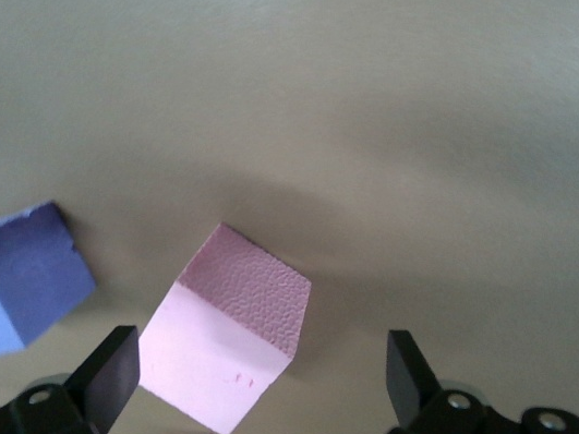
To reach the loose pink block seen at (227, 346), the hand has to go left.
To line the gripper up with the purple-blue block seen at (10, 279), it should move 5 inches to the left and 1 inch up.
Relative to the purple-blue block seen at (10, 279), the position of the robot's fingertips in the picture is lower.
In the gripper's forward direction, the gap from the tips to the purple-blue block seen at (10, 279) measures 2 inches.
